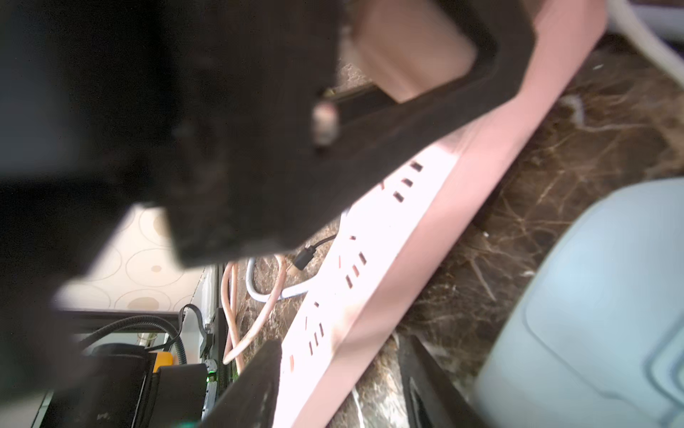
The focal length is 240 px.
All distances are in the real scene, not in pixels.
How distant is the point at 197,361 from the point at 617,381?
1.313 ft

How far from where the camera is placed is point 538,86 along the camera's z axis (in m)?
0.075

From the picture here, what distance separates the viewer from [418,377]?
7.3 cm

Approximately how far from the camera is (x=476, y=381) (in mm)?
93

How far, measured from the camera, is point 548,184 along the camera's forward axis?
0.090 meters

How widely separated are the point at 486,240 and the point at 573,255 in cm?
2.8

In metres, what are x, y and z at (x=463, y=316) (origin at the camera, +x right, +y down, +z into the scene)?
(0.052, 0.041, 0.102)

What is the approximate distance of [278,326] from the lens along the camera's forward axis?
0.726 ft

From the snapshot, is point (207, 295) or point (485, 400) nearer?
point (485, 400)

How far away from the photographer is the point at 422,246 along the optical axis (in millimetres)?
94

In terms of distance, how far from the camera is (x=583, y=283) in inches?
3.01

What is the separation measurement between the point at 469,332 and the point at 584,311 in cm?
3.8

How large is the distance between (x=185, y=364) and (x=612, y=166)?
0.387m

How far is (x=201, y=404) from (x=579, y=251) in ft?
1.176

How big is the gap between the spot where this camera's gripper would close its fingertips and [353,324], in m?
0.013

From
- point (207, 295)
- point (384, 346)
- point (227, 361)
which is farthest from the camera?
point (207, 295)

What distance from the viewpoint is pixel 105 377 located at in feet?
0.741

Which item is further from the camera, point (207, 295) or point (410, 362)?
point (207, 295)

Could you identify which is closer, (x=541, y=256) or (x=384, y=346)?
(x=541, y=256)

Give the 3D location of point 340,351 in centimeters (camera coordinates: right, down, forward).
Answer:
(0.0, 6.1, 11.2)

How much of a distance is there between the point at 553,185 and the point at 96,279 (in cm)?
74.6

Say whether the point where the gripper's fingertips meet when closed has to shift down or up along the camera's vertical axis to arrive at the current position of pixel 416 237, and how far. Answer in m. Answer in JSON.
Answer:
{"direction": "up", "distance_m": 0.042}

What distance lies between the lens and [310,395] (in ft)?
0.396

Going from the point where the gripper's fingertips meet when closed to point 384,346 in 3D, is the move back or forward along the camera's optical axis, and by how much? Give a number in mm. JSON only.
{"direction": "forward", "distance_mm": 33}

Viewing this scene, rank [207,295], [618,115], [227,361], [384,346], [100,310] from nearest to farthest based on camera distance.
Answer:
[618,115] < [384,346] < [227,361] < [207,295] < [100,310]

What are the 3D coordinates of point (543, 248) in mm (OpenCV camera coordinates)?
(74, 12, 87)

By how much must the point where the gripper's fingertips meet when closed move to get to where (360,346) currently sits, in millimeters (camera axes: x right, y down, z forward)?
(9, 9, 20)
